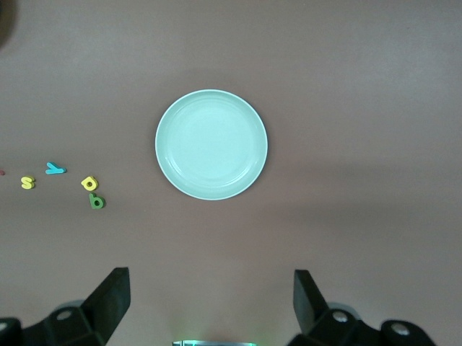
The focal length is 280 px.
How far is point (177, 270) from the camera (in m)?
0.590
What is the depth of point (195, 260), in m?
0.583
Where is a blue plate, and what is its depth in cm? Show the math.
Location: (211, 136)
Edges: (155, 144), (267, 144)
Size in the image = 267 - 155 = 112 px
Physical size ≈ 19.8 cm
Distance from the camera = focal length · physical size / size in the image = 280 · 19.8 / 112 = 49.5 cm
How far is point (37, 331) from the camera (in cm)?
10.3
